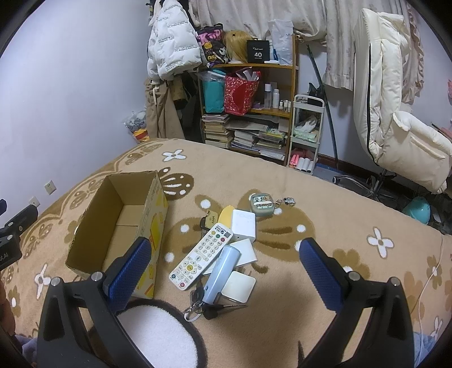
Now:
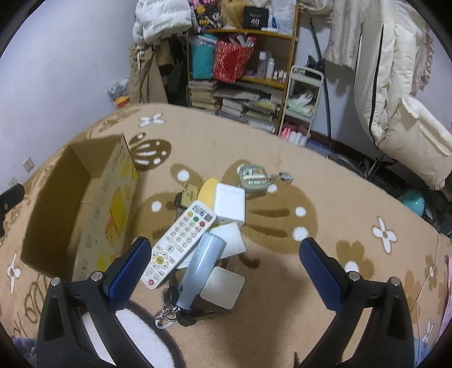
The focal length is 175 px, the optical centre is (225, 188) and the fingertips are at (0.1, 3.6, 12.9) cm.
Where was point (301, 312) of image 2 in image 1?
[304, 308]
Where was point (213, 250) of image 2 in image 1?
[231, 258]
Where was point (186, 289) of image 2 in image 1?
[210, 288]
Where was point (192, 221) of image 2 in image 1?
[215, 237]
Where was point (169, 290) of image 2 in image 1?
[196, 291]
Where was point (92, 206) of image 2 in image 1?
[139, 227]
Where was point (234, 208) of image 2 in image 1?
[247, 227]
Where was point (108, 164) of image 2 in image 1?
[148, 195]
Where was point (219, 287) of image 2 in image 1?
[235, 286]
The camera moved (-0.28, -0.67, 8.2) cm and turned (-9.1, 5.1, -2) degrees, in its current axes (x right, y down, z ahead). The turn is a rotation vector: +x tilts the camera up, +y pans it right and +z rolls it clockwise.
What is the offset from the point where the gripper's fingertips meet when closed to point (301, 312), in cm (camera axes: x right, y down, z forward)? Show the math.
Match in image 1: (304, 308)
Lens distortion: large, but it has little effect on this depth
Without the rotation = (304, 308) rotated by (9.1, -5.1, 2) degrees = (277, 270)
Parallax in y = 270 - 312 = -42 px
Pixels from centre = 270 - 188 = 82 px
Depth = (focal length · move down - pixels from centre · move ahead) / parallax = (175 · (-0.67) - 82 · 8.2) / (-42) = (-117.25 - 672.4) / (-42) = -789.65 / (-42) = 18.8 cm
Right of the camera ≈ 11.1 cm
Down from the camera ≈ 18.1 cm
Offset = (right, down, depth) - fingertips = (11.1, 18.1, 18.8) - (0.1, 3.6, 12.9) = (11.0, 14.5, 5.9) cm
Between the fingers? no
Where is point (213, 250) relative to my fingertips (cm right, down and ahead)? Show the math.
Match in image 1: (231, 258)
Lens distortion: too large to triangulate
Estimated depth ≈ 21.4 cm
Right of the camera ≈ -1.5 cm
Down from the camera ≈ 8.0 cm
Offset = (right, down, depth) - fingertips = (-1.5, 8.0, 21.4) - (0.1, 3.6, 12.9) = (-1.6, 4.4, 8.5) cm
Between the fingers? no
